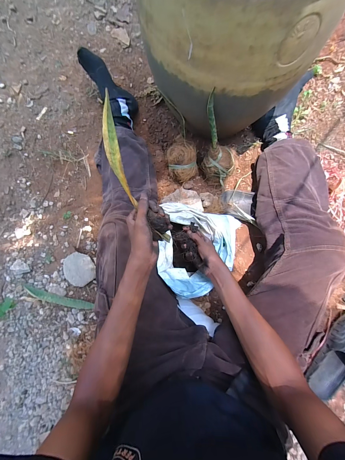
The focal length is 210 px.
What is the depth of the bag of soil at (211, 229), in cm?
59.9
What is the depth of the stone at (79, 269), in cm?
66.8
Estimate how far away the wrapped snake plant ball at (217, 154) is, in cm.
59.0
